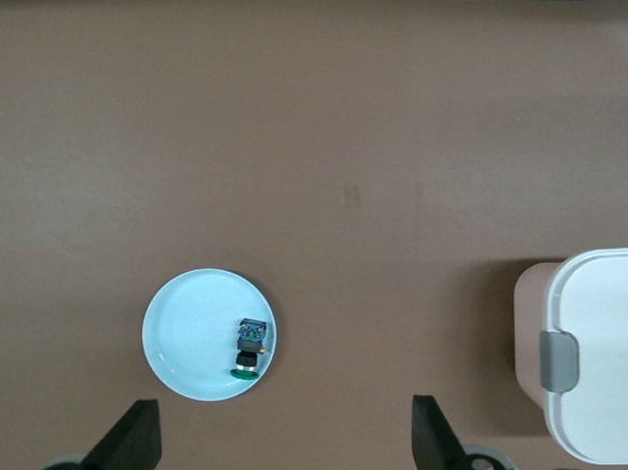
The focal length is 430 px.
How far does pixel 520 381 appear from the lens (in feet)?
1.930

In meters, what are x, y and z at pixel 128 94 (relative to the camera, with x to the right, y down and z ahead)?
(-0.262, -0.199, 0.604)

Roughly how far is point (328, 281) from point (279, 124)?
0.232 meters

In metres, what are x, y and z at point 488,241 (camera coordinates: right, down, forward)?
(0.250, 0.010, 0.609)

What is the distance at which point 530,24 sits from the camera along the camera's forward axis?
0.611m

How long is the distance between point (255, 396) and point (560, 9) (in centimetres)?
70.7

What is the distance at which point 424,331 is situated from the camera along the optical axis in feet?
1.993

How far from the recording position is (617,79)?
61.2cm

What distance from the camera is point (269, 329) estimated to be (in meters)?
0.594

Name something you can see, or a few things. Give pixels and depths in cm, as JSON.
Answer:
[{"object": "brown table", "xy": [379, 140], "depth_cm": 60.8}, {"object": "small blue switch", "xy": [250, 346], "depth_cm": 57.4}, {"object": "light blue plate", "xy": [184, 332], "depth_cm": 60.2}, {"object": "white lidded container", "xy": [610, 360], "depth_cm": 45.9}]

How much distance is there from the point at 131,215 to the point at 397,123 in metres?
0.398

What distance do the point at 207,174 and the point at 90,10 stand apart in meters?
0.284

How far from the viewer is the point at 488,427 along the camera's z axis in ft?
1.994

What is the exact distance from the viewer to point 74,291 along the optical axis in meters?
0.602

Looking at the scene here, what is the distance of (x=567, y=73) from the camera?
61.2 centimetres
